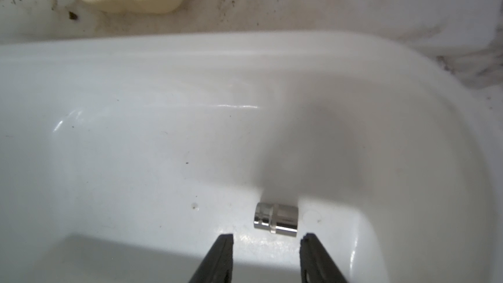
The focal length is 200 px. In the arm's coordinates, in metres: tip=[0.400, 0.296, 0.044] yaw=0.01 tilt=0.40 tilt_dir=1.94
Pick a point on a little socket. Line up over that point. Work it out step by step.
Little socket: pixel (276, 218)
Where the gripper would land: (268, 222)
Offset right in the image ≈ 0.005 m
Offset up in the image ≈ 0.002 m
Image right, in the arm's axes = (cos(yaw), sin(yaw)) = (cos(0.01), sin(0.01)) = (1.000, 0.010)
Image up, in the arm's axes = (-sin(yaw), cos(yaw)) = (-0.010, 1.000)
Move = offset right × image right + offset up × image up = 0.005 × (1.000, 0.010) + 0.002 × (-0.010, 1.000) = (0.005, 0.002) m
New position = tip + move = (0.400, 0.296) + (0.005, 0.002) = (0.405, 0.298) m
Distance to move = √(0.005² + 0.002²) = 0.005 m
Lined up already (within 0.02 m)? 0.005 < 0.02, so yes
